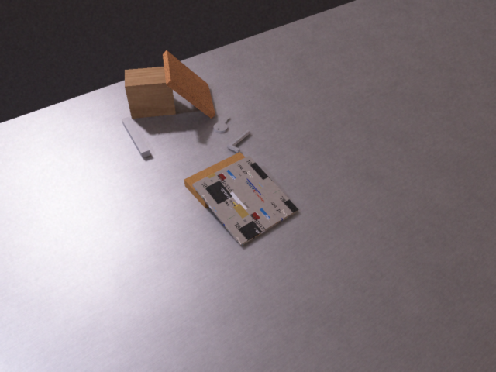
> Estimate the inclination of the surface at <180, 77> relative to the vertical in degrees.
43 degrees
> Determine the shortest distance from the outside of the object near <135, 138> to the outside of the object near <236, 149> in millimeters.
122 millimetres
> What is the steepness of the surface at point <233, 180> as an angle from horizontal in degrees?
10 degrees
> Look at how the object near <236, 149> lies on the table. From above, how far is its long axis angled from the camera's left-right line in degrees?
53 degrees
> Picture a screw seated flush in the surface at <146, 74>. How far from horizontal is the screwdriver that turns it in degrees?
90 degrees
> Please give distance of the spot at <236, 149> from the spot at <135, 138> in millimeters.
165 millimetres
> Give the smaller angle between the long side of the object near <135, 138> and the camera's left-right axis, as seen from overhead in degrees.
61 degrees
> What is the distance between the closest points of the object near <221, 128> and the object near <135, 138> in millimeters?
116 millimetres
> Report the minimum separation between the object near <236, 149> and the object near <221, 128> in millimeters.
30 millimetres
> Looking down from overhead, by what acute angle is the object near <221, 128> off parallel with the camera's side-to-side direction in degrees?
83 degrees
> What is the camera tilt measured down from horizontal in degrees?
46 degrees
